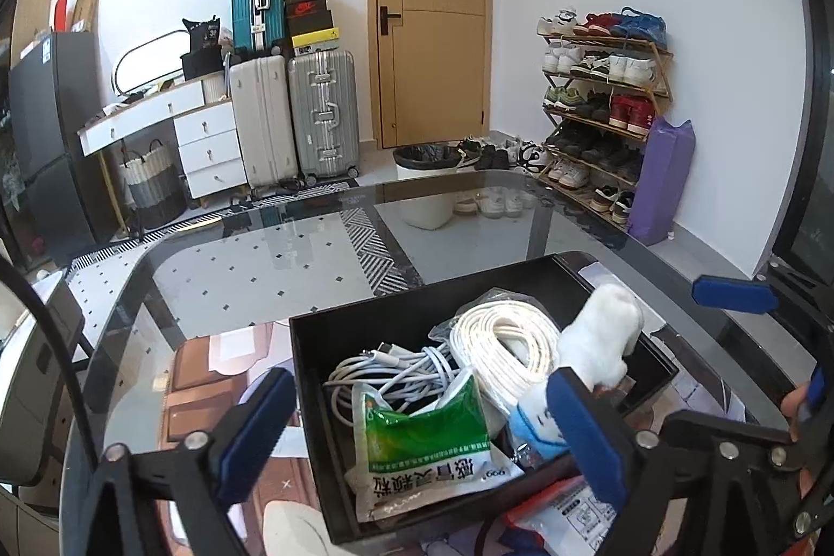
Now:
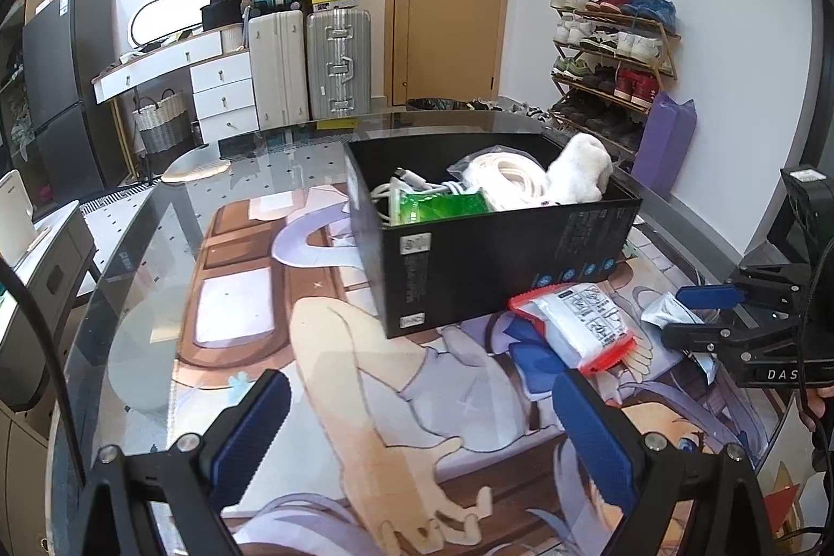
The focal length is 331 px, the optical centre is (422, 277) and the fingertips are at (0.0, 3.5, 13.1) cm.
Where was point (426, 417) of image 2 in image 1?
out of view
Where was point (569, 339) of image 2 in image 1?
out of view
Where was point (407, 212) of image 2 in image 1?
[376, 435]
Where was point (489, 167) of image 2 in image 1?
[484, 330]
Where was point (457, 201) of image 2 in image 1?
[438, 418]
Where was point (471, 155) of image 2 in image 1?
[461, 310]
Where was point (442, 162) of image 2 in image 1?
[424, 319]
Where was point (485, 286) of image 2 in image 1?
[475, 503]
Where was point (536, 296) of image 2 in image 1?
[535, 509]
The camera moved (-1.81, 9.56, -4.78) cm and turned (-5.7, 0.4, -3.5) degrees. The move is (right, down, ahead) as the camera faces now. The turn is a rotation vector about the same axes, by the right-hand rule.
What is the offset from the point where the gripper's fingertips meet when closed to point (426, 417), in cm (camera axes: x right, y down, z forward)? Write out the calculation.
In image 1: out of view, so can't triangulate
Depth by eye ~ 15.0 cm
Right of the camera ~ 0.2 cm
Down from the camera ~ 6.8 cm
Offset = (right, down, depth) - fingertips = (0.2, 6.8, 15.0) - (0.0, 3.5, 13.1) = (0.2, 3.3, 1.9) cm
Would the fingertips close on that exact spot? no
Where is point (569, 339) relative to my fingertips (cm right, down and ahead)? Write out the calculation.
In image 1: out of view, so can't triangulate
Depth by eye ~ 16.1 cm
Right of the camera ~ 7.7 cm
Down from the camera ~ 3.3 cm
Offset = (right, down, depth) - fingertips = (7.7, 3.3, 16.1) - (0.0, 3.5, 13.1) = (7.7, -0.2, 3.0) cm
Would the fingertips close on that exact spot? no
